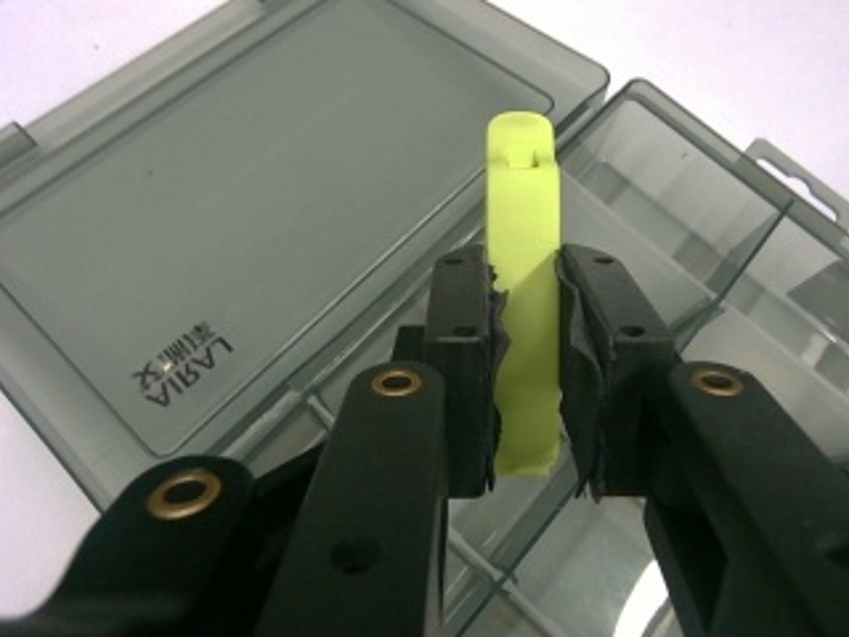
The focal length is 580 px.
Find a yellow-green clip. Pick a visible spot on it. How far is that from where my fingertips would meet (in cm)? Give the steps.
Where the fingertips would meet: pixel (508, 293), depth ≈ 10.8 cm
Yellow-green clip: pixel (523, 285), depth ≈ 9.7 cm
Forward = object depth − fingertip depth = 9.7 − 10.8 = -1.1 cm
Right of the fingertips ≈ 0.2 cm
Down from the fingertips ≈ -0.1 cm
Total distance = √(forward² + right² + down²) = √((-1.1)² + 0.2² + (-0.1)²) = 1.1 cm
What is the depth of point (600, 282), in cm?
9.3
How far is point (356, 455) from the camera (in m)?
0.062
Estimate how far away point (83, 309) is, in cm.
17.8
